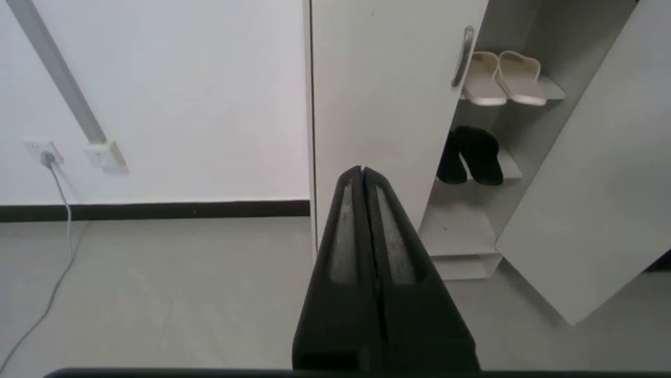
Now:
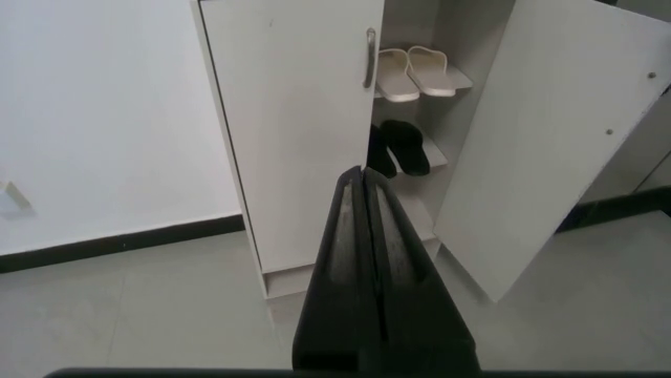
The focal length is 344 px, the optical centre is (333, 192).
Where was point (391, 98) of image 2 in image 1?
[476, 100]
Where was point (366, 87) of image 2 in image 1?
[454, 86]
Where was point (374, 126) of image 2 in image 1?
[451, 129]
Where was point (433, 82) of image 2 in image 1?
[523, 89]
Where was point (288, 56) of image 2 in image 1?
[384, 46]
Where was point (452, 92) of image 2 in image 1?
[542, 102]
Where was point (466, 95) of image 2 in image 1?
[555, 107]
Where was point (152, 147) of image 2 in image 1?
[235, 125]
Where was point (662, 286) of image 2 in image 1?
out of view
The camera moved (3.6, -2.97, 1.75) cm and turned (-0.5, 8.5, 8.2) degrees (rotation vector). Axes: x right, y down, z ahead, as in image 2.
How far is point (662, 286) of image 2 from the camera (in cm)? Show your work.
Same point in image 1: out of view, so can't triangulate
Depth ≈ 114.9 cm
